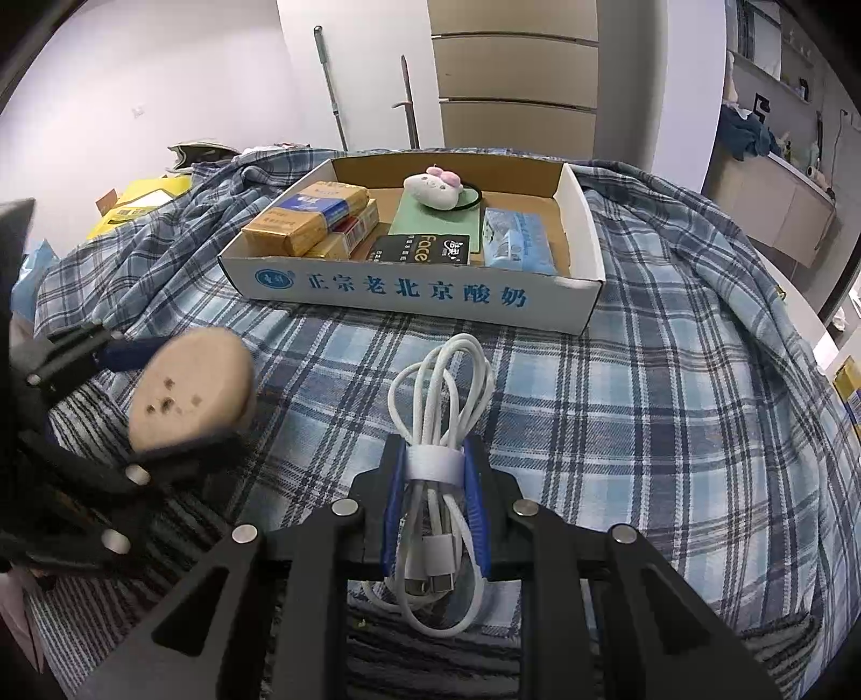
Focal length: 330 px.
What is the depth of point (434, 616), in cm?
9.8
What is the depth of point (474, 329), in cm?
18.4
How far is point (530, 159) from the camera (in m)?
0.254
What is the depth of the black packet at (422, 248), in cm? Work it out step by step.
Physical size: about 6.1 cm
Edges: (371, 248), (469, 249)
Size in the image = sqrt((469 - 371)^2 + (249 - 248)^2) = 98 px
Distance from the camera = focal length * physical size / size in the image = 330 * 6.1 / 98 = 20.5 cm
